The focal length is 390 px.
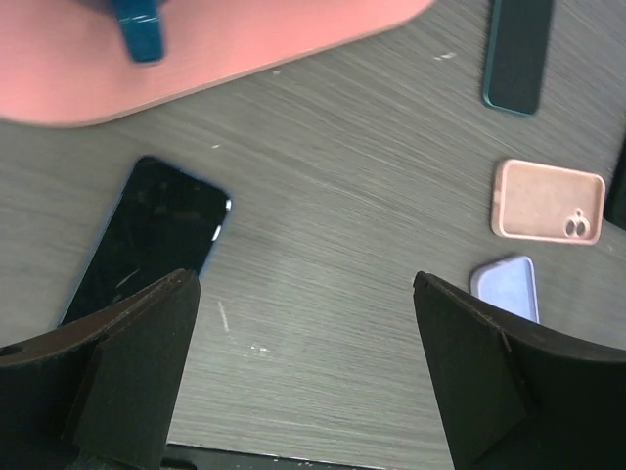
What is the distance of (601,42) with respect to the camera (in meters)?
0.415

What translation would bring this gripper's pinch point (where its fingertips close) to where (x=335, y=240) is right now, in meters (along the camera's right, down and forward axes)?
(0.021, -0.016, 0.167)

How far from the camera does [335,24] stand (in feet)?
0.895

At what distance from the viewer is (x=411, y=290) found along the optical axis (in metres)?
0.347

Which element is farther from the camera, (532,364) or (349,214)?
(349,214)

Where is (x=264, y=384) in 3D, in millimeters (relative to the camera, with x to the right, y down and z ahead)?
(-39, 116, 302)

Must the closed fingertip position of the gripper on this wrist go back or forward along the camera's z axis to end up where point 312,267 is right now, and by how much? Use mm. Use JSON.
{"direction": "forward", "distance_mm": 161}

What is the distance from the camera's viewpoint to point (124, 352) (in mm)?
90

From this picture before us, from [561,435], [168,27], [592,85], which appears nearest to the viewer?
[561,435]

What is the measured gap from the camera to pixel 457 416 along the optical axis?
106 mm

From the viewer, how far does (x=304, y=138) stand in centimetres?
30.0

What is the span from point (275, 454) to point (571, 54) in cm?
48.6

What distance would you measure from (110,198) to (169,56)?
3.90 inches

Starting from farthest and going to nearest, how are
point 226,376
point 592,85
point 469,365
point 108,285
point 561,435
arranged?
point 592,85, point 226,376, point 108,285, point 469,365, point 561,435

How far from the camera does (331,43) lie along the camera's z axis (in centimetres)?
27.5

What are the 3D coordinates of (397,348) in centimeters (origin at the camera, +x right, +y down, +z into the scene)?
(7.5, 10.0, 34.6)

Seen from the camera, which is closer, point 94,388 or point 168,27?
point 94,388

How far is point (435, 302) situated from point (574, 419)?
0.064 m

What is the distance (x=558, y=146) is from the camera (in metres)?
0.403

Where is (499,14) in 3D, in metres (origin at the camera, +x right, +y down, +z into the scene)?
(0.173, -0.207, 0.353)

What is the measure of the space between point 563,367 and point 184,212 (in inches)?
9.65

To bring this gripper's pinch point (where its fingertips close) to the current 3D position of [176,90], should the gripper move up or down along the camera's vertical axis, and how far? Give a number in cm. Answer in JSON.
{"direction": "up", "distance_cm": 10.9}

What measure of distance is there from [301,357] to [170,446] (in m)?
0.115

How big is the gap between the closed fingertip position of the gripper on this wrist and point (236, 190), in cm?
15.4

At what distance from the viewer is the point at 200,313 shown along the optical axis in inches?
11.04
